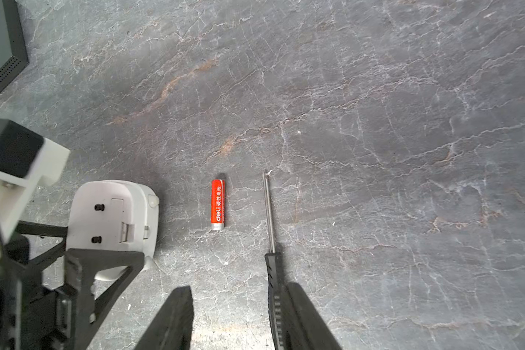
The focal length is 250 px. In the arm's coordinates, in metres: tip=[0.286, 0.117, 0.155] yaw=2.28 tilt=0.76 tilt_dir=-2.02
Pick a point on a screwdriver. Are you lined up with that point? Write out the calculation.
Screwdriver: at (275, 270)
Going straight down, the gripper lands at: (293, 258)
Error right in the picture ~ -0.014 m
Error up in the picture ~ -0.009 m
Picture right, in the arm's axes = (cos(yaw), sin(yaw)) = (cos(2.28), sin(2.28)) = (-0.651, 0.759)
Picture up, in the arm's axes = (-sin(yaw), cos(yaw)) = (-0.759, -0.651)
Move = error right * picture right + error up * picture up = -0.014 * (-0.651, 0.759) + (-0.009) * (-0.759, -0.651) = (0.016, -0.005) m
Goal = tip + move = (0.286, 0.117) + (0.016, -0.005) = (0.302, 0.112) m
Distance to move = sqrt(0.016**2 + (-0.005)**2) = 0.017 m
Lined up (within 0.02 m)? 0.017 < 0.02, so yes
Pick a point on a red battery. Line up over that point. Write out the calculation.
Red battery: at (218, 184)
Going straight down, the gripper lands at: (293, 258)
Error right in the picture ~ -0.072 m
Error up in the picture ~ 0.065 m
Picture right, in the arm's axes = (cos(yaw), sin(yaw)) = (cos(2.28), sin(2.28)) = (-0.651, 0.759)
Picture up, in the arm's axes = (-sin(yaw), cos(yaw)) = (-0.759, -0.651)
Move = error right * picture right + error up * picture up = -0.072 * (-0.651, 0.759) + 0.065 * (-0.759, -0.651) = (-0.002, -0.097) m
Goal = tip + move = (0.286, 0.117) + (-0.002, -0.097) = (0.284, 0.020) m
Distance to move = sqrt((-0.002)**2 + (-0.097)**2) = 0.097 m
Lined up to begin with (within 0.02 m)? 0.097 >= 0.02, so no
